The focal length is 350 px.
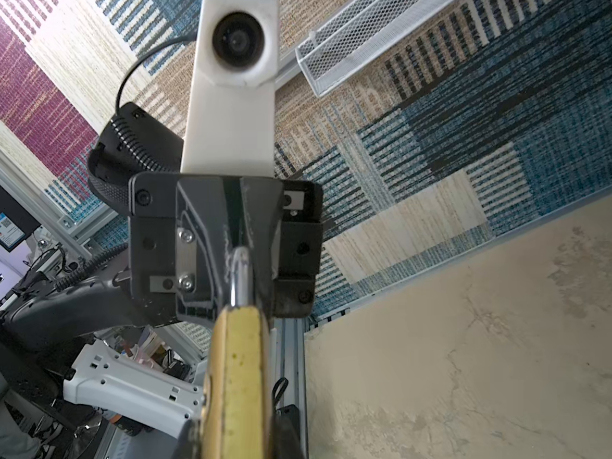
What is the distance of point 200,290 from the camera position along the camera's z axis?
155mm

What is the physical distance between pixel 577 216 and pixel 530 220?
10.1cm

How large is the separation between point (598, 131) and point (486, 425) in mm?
439

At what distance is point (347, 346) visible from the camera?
61.4 centimetres

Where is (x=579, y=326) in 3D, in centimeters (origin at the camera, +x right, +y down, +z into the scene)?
(29.8, 10.4, 46.6)

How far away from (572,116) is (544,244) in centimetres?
18.0

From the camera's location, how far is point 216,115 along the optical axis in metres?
0.163

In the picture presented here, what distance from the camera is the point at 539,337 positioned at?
479 millimetres

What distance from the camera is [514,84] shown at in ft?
1.878

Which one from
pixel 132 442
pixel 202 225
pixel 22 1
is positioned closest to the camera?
pixel 202 225

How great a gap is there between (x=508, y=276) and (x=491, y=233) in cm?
14.3

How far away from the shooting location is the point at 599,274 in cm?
50.0

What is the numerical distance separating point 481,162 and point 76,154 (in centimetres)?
68.0

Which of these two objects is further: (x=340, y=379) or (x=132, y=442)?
(x=132, y=442)

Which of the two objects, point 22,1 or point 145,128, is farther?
point 22,1

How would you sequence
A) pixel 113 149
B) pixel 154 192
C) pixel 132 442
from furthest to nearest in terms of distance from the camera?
pixel 132 442 → pixel 113 149 → pixel 154 192

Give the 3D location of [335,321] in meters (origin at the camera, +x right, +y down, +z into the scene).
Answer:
(0.047, 0.161, 0.672)

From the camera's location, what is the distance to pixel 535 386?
0.440 meters

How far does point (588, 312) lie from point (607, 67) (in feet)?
1.037

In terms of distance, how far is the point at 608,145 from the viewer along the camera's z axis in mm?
624

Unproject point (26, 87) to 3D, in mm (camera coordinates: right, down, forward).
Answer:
(-463, -222, 507)

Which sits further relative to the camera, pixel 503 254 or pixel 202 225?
pixel 503 254

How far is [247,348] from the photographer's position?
0.081 m
